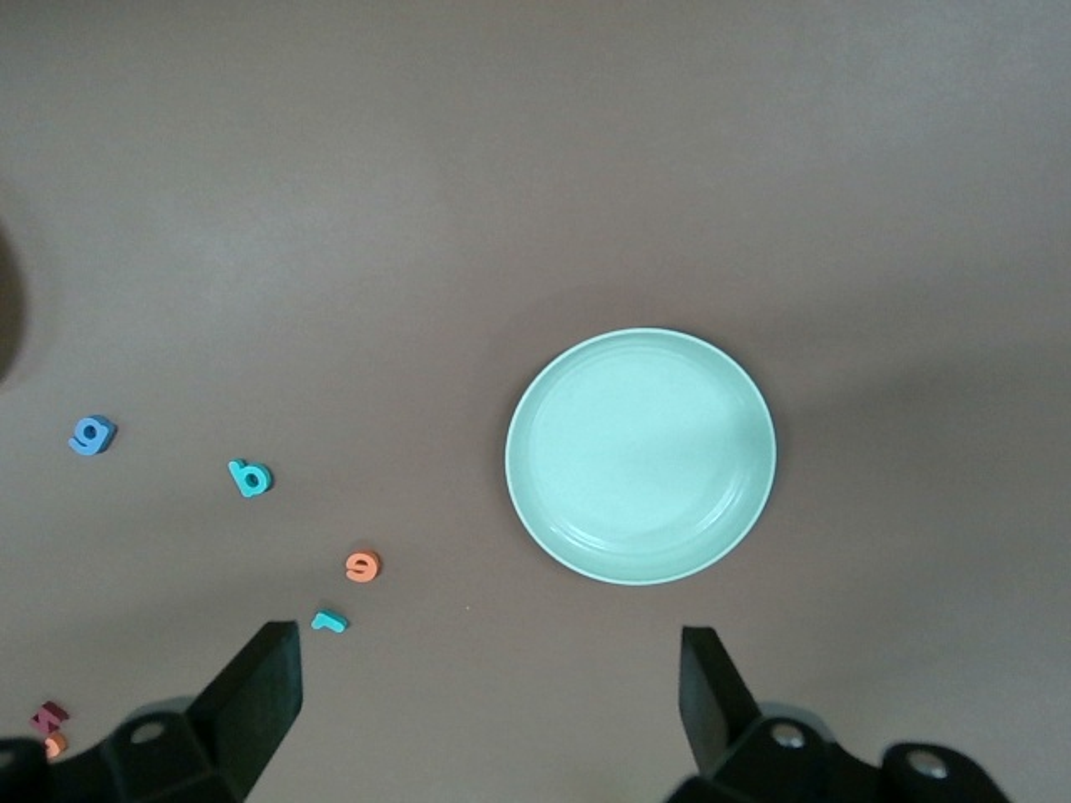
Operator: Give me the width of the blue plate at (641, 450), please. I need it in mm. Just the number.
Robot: 198
